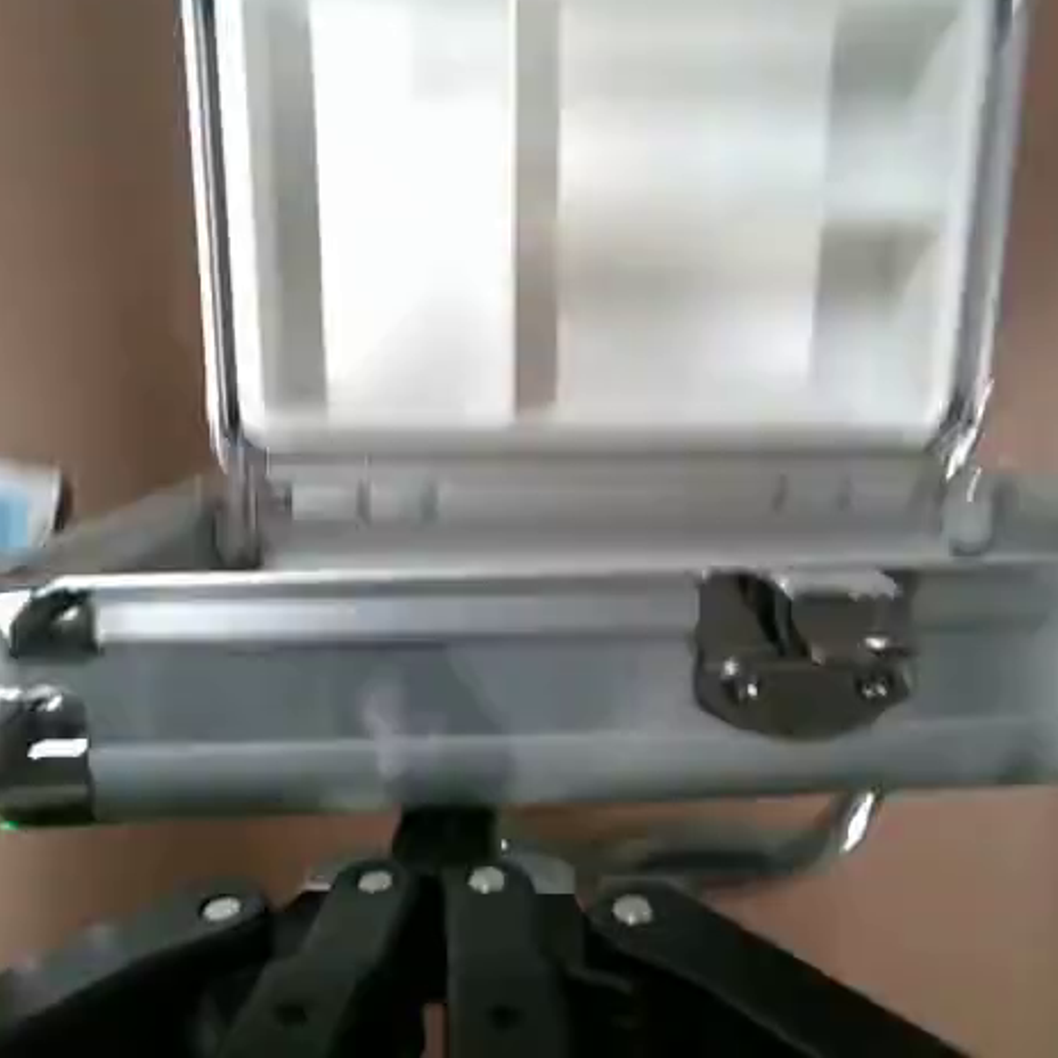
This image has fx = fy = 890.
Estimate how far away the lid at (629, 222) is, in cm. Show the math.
Physical size ≈ 22.4 cm
Endpoints: (206, 222), (981, 222)
Size in the image = 981 - 206 = 775 px
Depth = focal length · physical size / size in the image = 890 · 22.4 / 775 = 25.7 cm
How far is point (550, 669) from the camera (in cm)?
12.8
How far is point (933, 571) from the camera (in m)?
0.131
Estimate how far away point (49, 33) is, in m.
0.352
